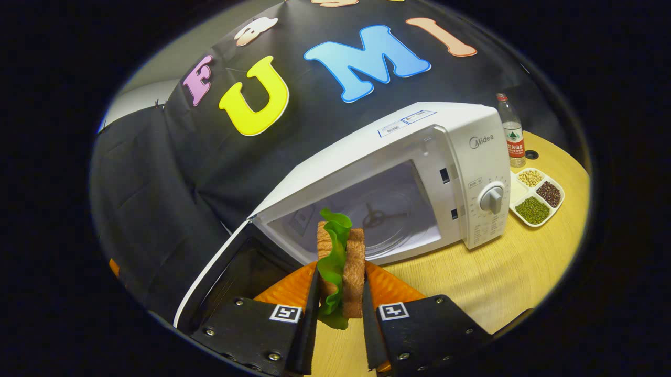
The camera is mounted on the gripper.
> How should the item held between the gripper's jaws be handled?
Grip it gently so that the bread isn't crushed and the green leaf doesn't slip out.
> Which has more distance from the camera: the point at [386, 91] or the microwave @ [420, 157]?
The point at [386, 91]
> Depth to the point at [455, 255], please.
213mm
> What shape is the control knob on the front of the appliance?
Round
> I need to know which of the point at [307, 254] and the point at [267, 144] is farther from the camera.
The point at [267, 144]
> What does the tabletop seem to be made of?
It seems to be light-coloured wood or a wood-look laminate.
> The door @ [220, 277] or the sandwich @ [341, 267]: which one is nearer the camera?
The sandwich
